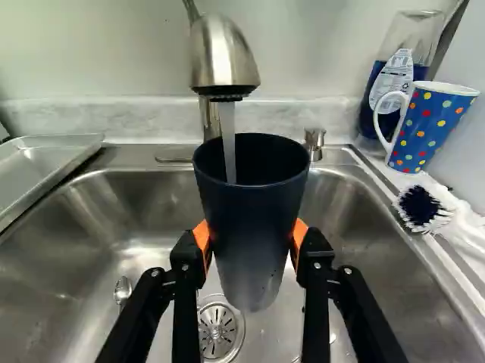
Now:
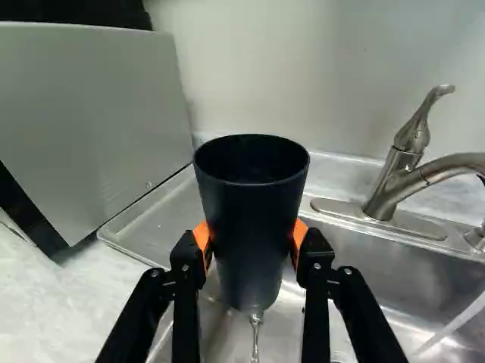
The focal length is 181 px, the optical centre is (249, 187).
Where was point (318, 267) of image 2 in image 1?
on the gripper
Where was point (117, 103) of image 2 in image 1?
out of view
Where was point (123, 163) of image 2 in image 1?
out of view
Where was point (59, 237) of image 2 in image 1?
out of view
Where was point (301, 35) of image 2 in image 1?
out of view
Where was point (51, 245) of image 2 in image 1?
out of view
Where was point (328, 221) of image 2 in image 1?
[169, 168]
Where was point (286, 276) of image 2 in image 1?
[156, 242]
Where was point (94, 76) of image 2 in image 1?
out of view
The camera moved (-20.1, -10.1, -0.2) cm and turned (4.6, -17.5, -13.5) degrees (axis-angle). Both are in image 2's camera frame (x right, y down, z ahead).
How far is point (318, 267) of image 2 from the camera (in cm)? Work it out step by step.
Same point in image 1: it moves with the camera, so can't triangulate
Depth ~ 12.1 cm
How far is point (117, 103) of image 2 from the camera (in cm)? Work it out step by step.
Same point in image 1: out of view, so can't triangulate
Depth ~ 30.7 cm
